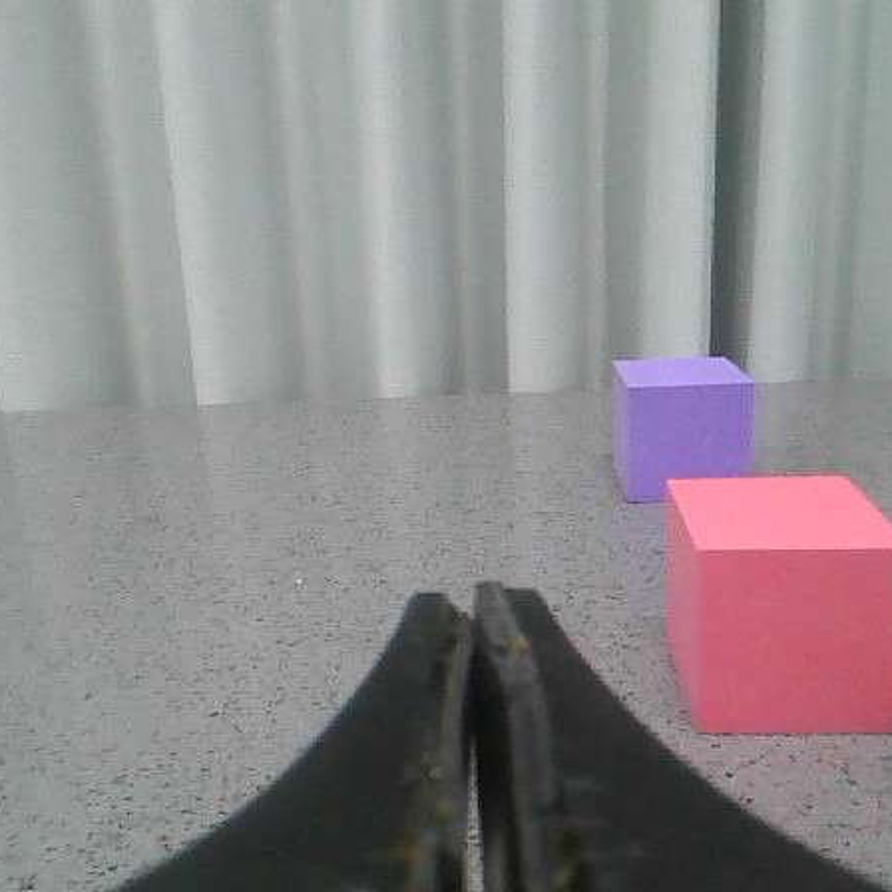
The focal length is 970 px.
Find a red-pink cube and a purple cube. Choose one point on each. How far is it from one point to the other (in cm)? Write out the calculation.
Red-pink cube: at (789, 568), depth ≈ 27.8 cm
Purple cube: at (681, 409), depth ≈ 47.2 cm
Offset in the image plane ≈ 5.1 cm
Depth offset = 47.2 − 27.8 = 19.4 cm
Distance = √(offset in the image plane² + depth offset²) = √(5.1² + 19.4²) = 20.1 cm
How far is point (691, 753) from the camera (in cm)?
28.5
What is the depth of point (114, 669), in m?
0.348
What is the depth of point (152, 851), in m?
0.255
